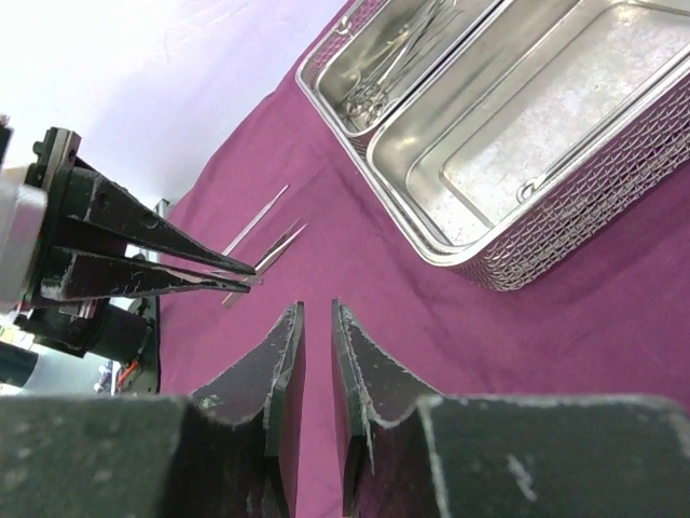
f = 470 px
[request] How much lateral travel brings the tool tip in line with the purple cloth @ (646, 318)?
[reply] right: 16.2 centimeters
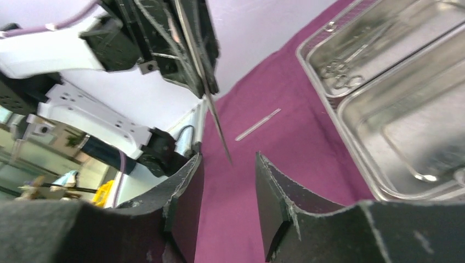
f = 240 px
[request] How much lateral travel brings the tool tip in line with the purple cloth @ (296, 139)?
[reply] right: 11.5 centimeters
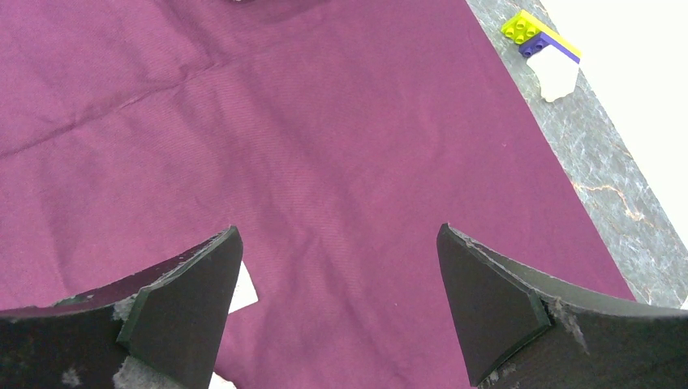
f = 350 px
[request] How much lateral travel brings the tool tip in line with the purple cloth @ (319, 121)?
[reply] left: 2.0 centimeters
